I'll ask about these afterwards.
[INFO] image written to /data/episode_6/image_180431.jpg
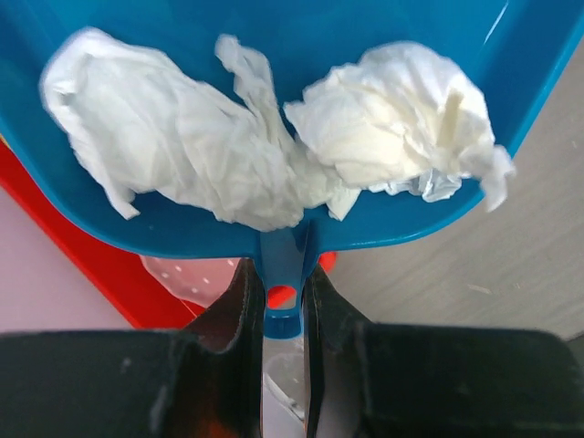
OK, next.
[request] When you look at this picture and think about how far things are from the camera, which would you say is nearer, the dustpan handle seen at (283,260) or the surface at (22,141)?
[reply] The surface at (22,141) is nearer the lens.
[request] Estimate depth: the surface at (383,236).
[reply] Maybe 4.2 in.
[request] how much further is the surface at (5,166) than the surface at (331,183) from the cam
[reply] Depth difference is 14.3 in.
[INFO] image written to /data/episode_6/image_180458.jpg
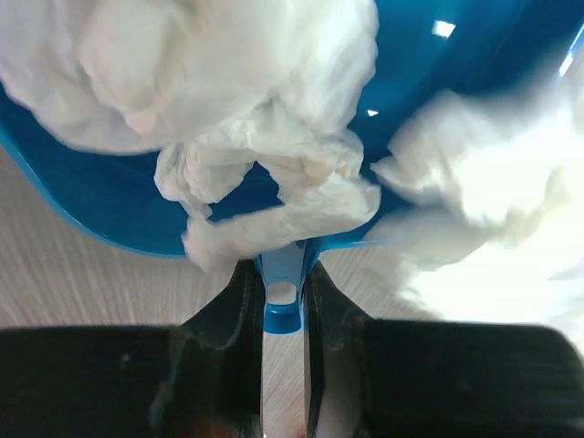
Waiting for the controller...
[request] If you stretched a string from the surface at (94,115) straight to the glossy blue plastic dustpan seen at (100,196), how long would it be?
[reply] About 1.2 in, straight-line.
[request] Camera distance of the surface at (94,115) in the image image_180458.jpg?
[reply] That's 3.1 in.
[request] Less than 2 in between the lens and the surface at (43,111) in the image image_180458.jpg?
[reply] no
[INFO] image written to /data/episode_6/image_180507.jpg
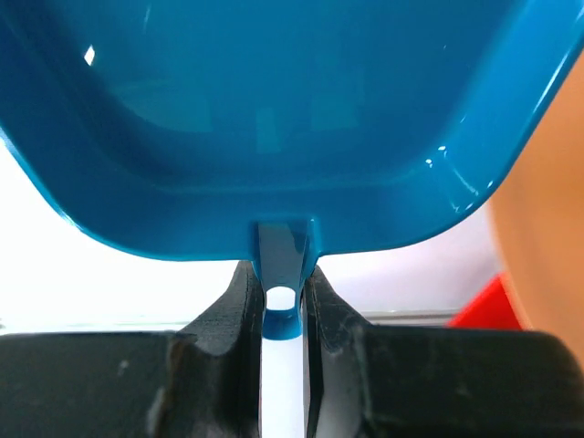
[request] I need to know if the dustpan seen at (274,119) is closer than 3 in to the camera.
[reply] no
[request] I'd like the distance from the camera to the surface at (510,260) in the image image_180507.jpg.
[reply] Somewhere near 6.5 in.
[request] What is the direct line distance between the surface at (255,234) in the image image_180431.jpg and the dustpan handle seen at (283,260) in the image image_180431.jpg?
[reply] About 0.5 in, straight-line.
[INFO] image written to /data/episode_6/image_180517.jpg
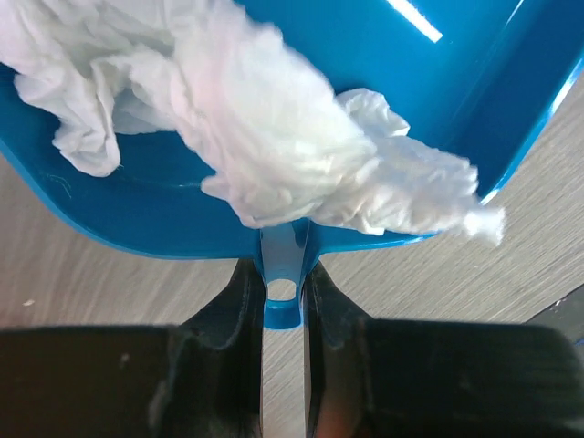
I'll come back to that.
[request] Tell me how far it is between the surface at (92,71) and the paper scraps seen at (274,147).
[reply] roughly 1.9 in
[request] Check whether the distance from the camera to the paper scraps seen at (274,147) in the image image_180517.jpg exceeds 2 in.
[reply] yes
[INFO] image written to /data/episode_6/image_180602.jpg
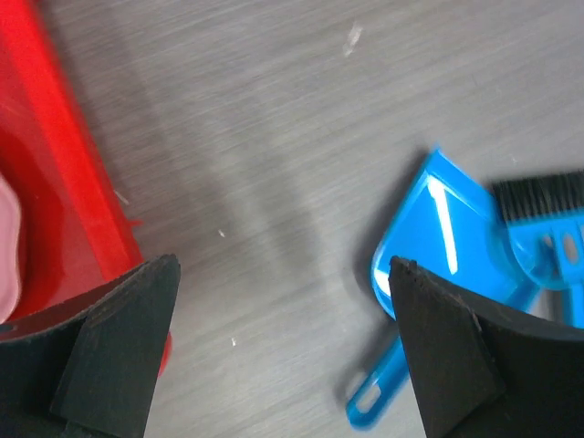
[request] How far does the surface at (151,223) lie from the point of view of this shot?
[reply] It's about 9.1 in away.
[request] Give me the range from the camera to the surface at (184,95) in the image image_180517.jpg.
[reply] About 3.2 in.
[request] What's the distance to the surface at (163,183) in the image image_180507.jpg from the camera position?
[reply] Depth: 4.5 in.
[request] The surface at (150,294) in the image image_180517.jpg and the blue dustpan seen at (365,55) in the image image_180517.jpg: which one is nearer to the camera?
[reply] The blue dustpan seen at (365,55) in the image image_180517.jpg sits closer.
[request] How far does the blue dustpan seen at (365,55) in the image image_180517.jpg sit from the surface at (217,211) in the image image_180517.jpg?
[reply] Somewhere around 2.5 in.
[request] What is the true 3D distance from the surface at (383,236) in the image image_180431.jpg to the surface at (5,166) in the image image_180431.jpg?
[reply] It's about 21.4 in.
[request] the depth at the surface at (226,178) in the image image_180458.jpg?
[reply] 3.8 in.
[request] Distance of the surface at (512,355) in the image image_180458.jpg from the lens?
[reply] 1.3 in, roughly.
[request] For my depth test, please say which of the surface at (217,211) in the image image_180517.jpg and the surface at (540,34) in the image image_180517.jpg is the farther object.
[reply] The surface at (217,211) in the image image_180517.jpg.
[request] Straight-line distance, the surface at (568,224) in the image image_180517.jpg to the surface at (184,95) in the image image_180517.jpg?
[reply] About 8.1 in, straight-line.
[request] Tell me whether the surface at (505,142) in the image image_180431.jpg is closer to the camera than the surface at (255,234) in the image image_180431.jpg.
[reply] yes
